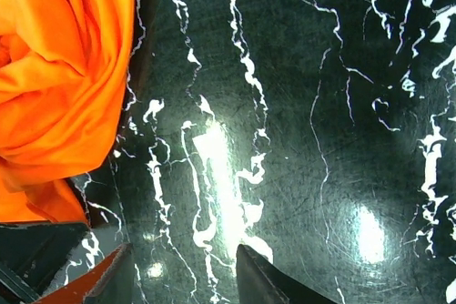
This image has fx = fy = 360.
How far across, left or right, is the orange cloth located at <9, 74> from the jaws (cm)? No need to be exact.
12 centimeters to the left
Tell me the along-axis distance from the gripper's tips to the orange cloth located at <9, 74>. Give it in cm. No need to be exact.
~14 centimeters
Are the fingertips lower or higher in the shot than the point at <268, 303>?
higher
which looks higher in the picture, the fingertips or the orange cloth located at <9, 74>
the orange cloth located at <9, 74>
